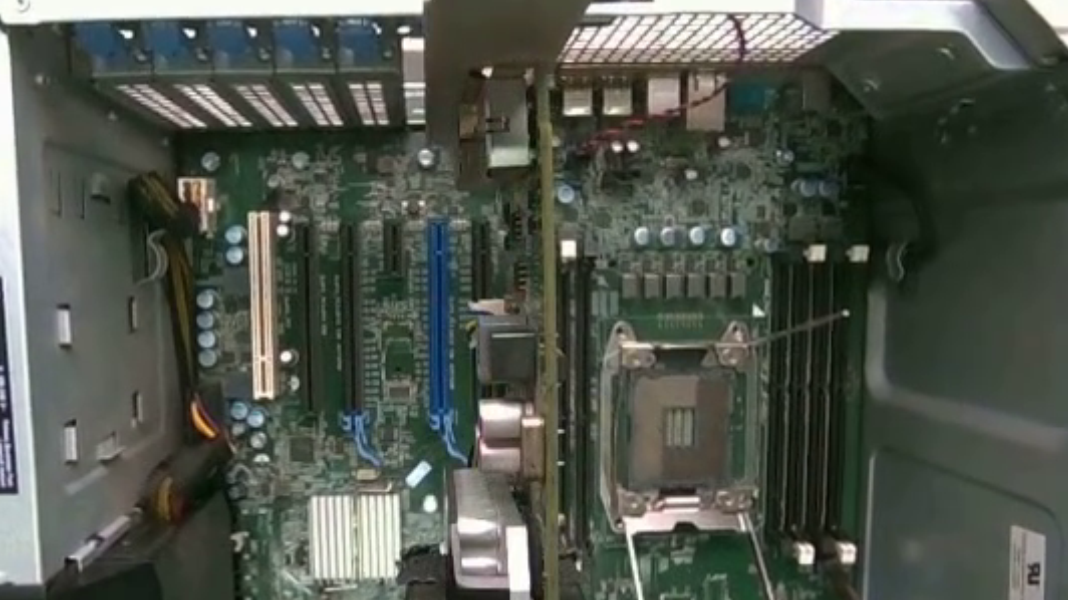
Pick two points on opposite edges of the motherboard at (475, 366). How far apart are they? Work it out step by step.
Real size ≈ 31.6 cm
Endpoints: (201, 366), (858, 366)
Size in pixels = 858 − 201 = 657 px
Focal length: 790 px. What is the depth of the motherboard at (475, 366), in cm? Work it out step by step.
Distance from the camera = focal length × real size ÷ size in pixels = 790 × 31.6 ÷ 657 = 38.0 cm
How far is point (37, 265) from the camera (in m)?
0.24
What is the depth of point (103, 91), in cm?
27.9
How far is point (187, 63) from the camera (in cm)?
25.9
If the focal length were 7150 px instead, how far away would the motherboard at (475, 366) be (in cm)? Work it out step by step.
Distance from the camera = focal length × real size ÷ size in pixels = 7150 × 31.6 ÷ 657 = 343.9 cm
